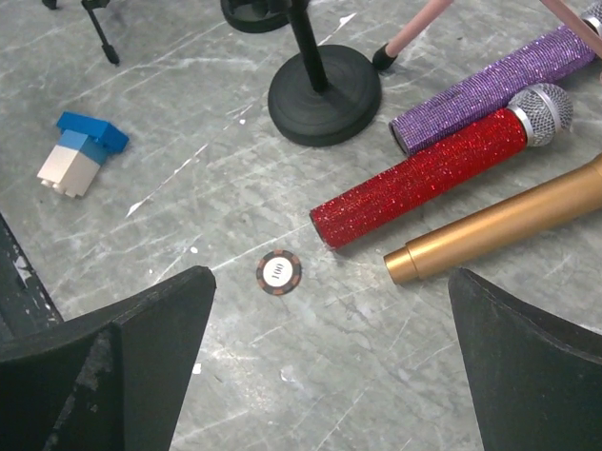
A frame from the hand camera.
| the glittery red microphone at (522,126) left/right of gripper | Right. |
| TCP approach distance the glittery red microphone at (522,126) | 7.5 in. |
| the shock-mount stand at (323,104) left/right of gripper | Left. |
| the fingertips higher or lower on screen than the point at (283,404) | Higher. |
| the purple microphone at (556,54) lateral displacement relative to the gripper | Right 7.3 in. |
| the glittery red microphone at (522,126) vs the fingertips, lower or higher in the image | Higher. |
